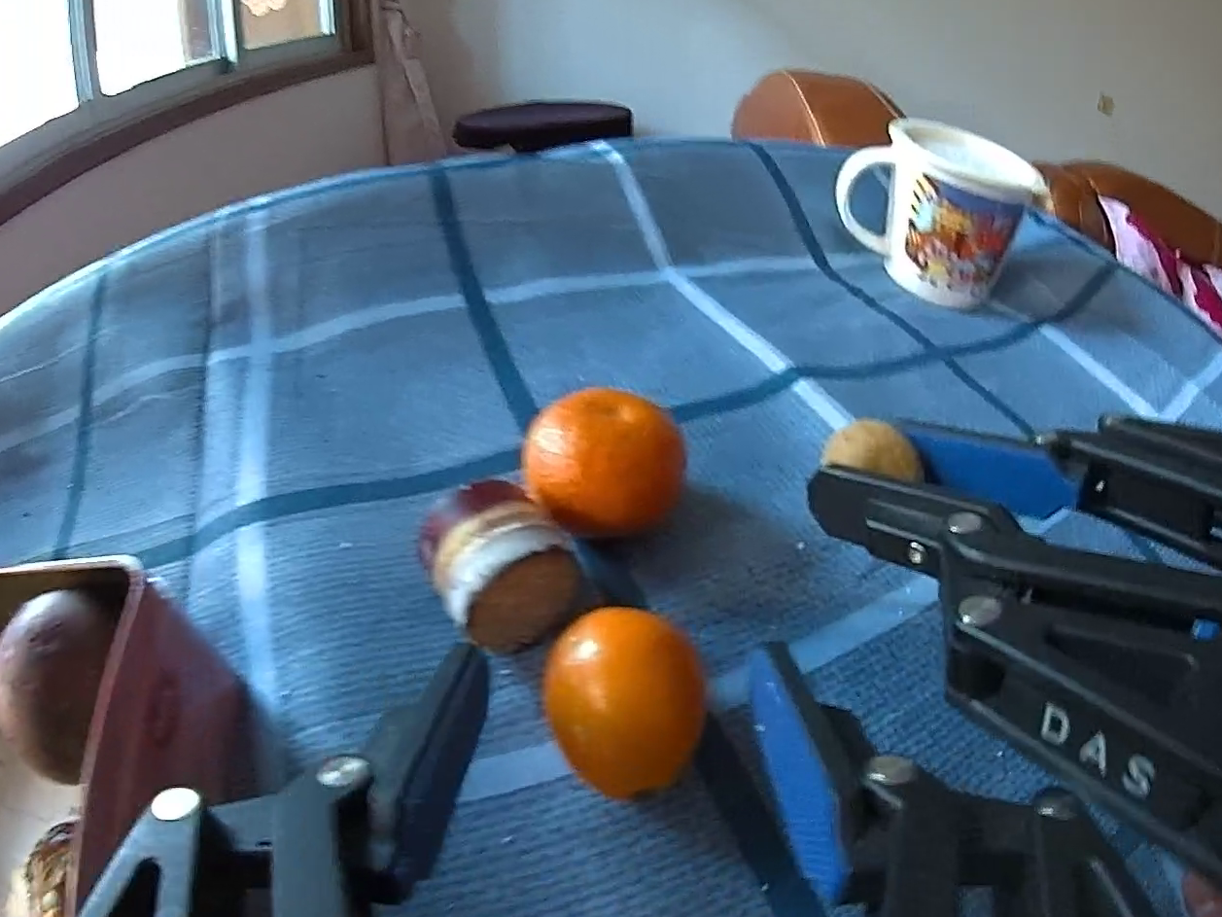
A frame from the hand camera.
1. Ignore everything else; how wide is the big mandarin seen at [604, 459] in m?
about 0.045 m
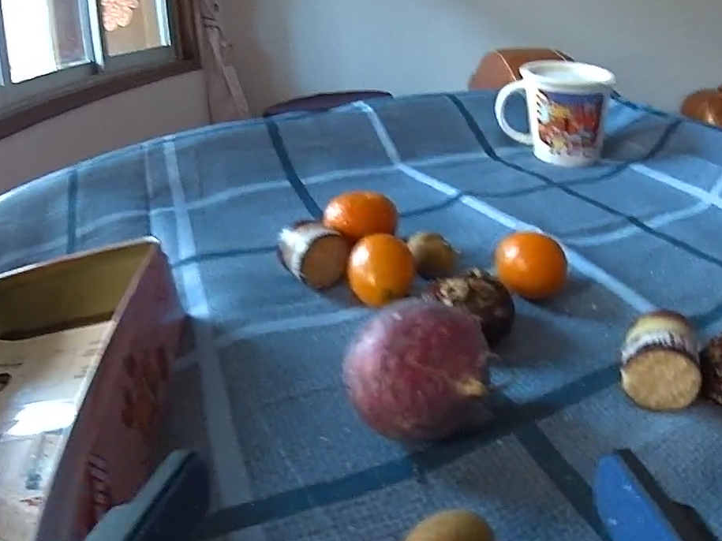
2. Ignore everything else; how wide is the round maroon fruit seen at [417, 382] in m?
about 0.047 m
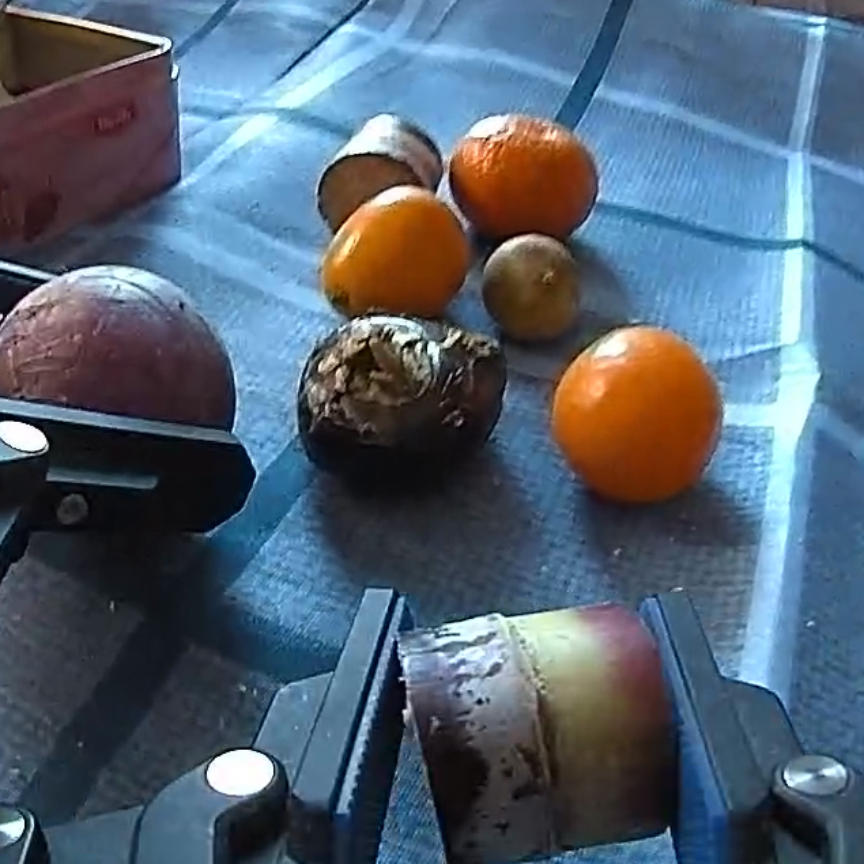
3. Ignore everything else; how wide is the small brown fruit seen at [527, 286] in m?
about 0.025 m
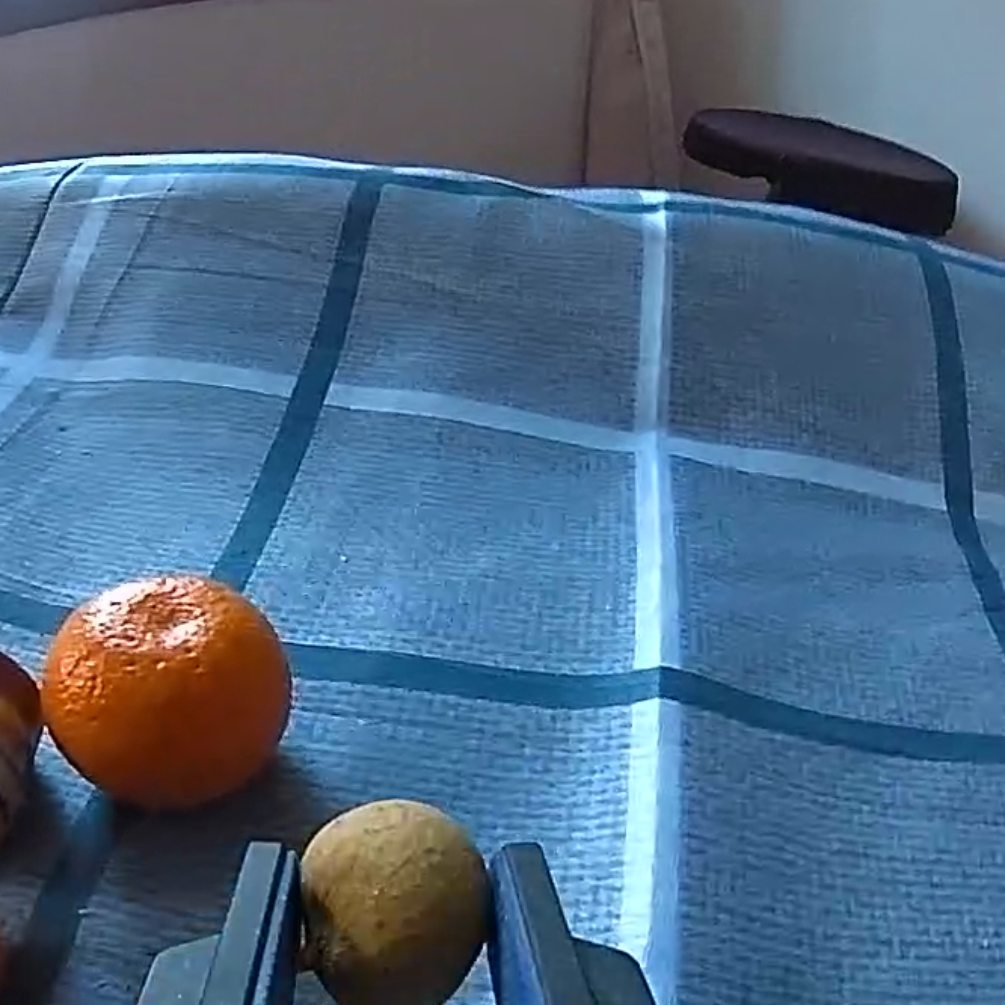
4. Ignore everything else; how wide is the orange fruit seen at [168, 676] in m?
about 0.045 m
